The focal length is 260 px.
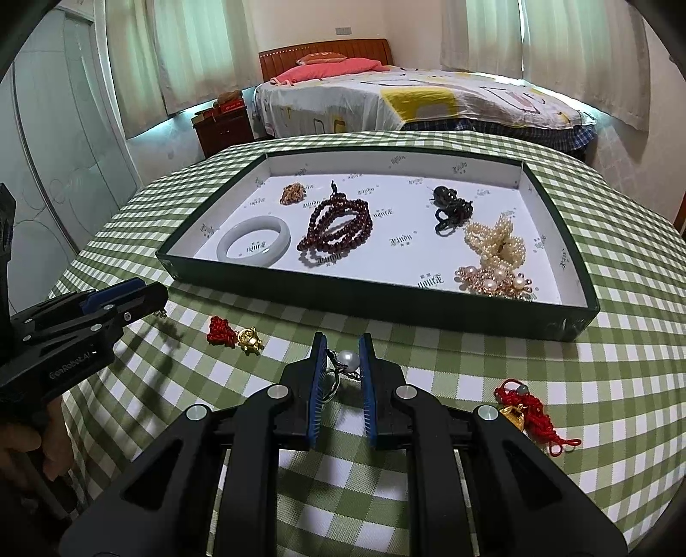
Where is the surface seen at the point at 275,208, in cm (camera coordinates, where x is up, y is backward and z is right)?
(7.3, -27.3, -7.2)

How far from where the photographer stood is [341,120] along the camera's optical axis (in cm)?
68.3

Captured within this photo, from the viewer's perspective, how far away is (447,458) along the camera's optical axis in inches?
1.95

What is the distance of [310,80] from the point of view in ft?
4.978

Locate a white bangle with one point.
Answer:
(253, 244)

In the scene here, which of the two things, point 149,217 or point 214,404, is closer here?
point 214,404

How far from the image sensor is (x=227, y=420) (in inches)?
2.69

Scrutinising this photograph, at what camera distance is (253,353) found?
15.5 centimetres

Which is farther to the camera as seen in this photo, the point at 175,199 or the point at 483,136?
the point at 483,136

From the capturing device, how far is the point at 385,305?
0.146 m

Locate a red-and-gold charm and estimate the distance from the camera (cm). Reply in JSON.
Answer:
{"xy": [234, 336], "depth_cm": 16.1}

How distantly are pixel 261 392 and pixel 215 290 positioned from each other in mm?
148

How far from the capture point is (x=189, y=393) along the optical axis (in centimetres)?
13.7

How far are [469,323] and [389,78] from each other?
102.4 centimetres

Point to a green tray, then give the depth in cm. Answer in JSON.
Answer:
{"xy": [377, 296], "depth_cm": 14.0}

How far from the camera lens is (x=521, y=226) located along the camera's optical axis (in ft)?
0.667

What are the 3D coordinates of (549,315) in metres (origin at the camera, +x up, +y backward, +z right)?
(-0.021, -0.110, 0.113)

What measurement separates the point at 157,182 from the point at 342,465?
66.2cm

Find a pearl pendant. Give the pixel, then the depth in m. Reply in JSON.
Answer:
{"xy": [348, 360], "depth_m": 0.120}

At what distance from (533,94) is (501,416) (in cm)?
155.9
